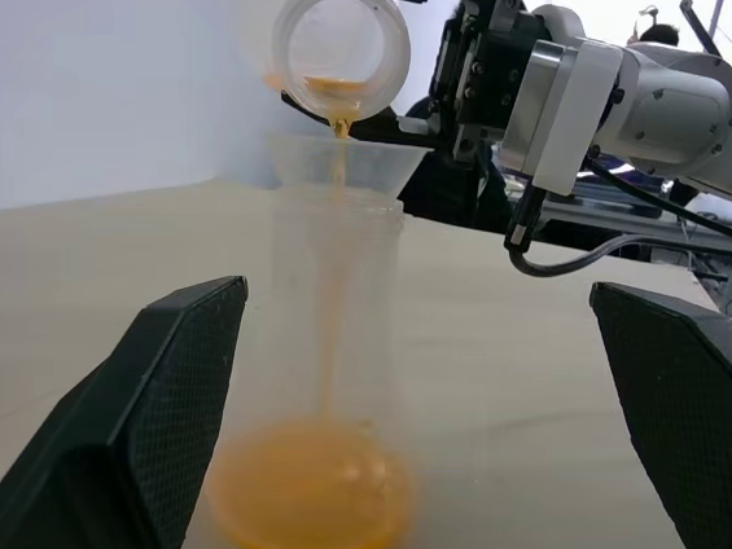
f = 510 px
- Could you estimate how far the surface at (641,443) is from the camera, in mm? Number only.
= 80
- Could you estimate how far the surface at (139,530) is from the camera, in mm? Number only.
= 65
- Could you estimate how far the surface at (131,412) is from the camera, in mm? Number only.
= 61
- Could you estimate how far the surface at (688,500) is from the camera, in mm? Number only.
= 69
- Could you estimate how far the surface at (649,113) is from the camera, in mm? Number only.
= 217
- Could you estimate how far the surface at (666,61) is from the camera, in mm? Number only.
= 229
